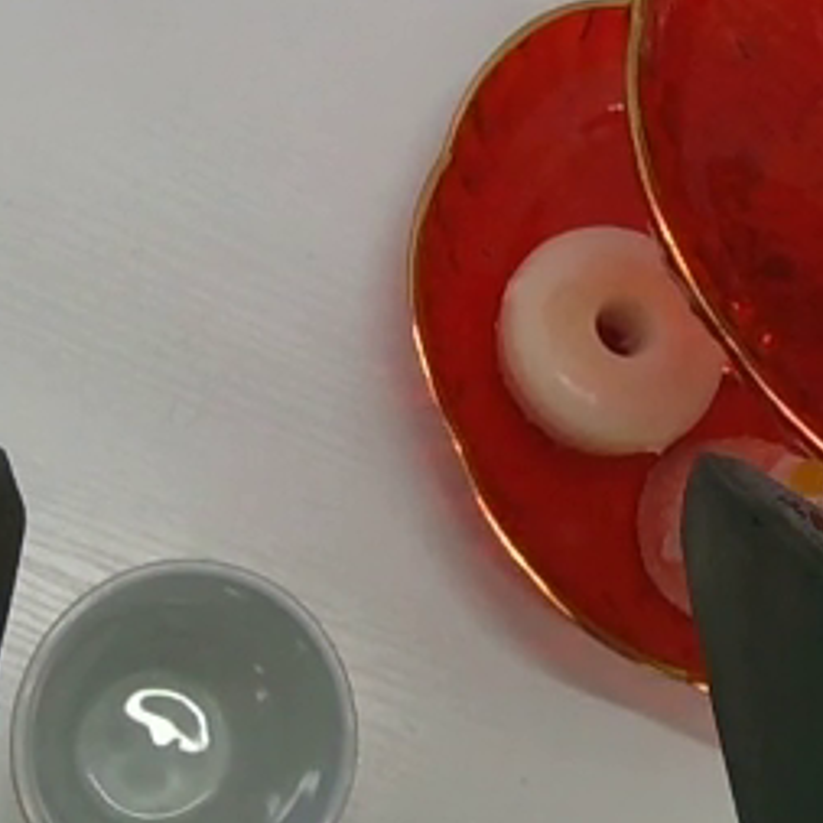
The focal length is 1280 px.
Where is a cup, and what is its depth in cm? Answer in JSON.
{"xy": [183, 714], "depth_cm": 28.4}
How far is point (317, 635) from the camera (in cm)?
26.3
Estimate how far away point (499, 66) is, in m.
0.38
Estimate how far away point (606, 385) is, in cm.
36.2
